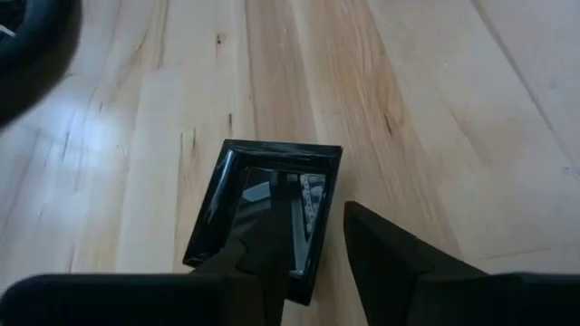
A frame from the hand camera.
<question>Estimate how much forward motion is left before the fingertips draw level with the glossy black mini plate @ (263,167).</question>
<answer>3.6 cm.</answer>
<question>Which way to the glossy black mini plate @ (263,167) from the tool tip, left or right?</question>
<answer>Left.</answer>
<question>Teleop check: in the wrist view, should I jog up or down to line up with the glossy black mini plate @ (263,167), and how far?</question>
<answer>Up: 0.6 cm.</answer>
